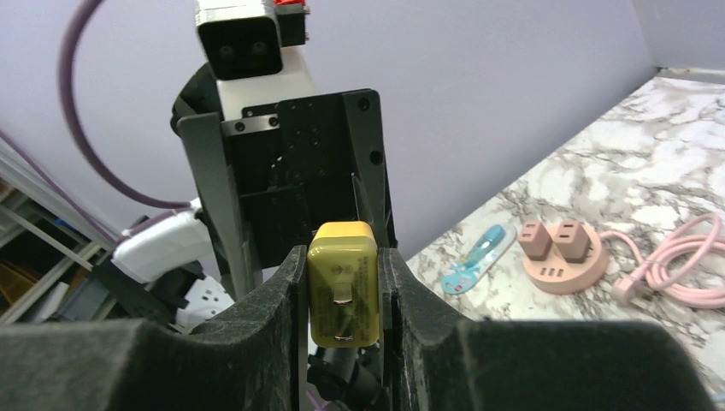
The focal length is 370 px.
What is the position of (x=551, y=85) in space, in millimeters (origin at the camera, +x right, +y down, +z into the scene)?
(369, -244, 732)

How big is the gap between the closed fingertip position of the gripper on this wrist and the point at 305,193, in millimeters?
88

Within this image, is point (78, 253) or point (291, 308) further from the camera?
point (78, 253)

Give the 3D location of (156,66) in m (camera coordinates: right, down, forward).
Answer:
(-0.351, -0.238, 0.616)

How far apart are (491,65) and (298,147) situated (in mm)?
600

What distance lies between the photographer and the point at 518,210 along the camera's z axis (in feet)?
2.260

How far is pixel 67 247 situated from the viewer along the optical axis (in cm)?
216.2

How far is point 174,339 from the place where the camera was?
1.60 inches

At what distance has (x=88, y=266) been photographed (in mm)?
2133

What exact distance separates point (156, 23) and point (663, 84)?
892 mm

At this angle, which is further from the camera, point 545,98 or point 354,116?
point 545,98

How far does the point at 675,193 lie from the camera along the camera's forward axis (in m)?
0.509

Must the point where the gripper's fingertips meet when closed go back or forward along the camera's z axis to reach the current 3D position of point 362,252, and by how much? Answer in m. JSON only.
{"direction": "back", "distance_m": 0.019}

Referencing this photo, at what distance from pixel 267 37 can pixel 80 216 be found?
665 mm

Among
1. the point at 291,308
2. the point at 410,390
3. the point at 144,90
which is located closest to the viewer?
the point at 410,390

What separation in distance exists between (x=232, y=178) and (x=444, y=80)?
58.8 cm

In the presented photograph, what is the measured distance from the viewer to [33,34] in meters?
0.574

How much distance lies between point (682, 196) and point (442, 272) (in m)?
0.379

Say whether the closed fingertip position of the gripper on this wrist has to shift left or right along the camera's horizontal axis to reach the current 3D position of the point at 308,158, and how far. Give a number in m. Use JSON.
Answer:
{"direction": "left", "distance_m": 0.027}

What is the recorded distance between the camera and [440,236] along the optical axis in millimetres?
784

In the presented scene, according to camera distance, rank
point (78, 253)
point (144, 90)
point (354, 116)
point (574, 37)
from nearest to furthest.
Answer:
point (354, 116) < point (144, 90) < point (574, 37) < point (78, 253)

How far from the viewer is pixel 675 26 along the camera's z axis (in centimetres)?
64.9

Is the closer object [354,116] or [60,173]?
[354,116]

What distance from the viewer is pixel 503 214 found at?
0.707 m

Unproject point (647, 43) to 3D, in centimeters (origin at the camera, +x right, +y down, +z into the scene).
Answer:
(55.8, -32.5, 72.3)

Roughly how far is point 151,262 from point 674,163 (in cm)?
73.4

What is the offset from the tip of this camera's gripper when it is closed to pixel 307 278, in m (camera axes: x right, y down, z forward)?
(-0.012, 0.005, -0.027)
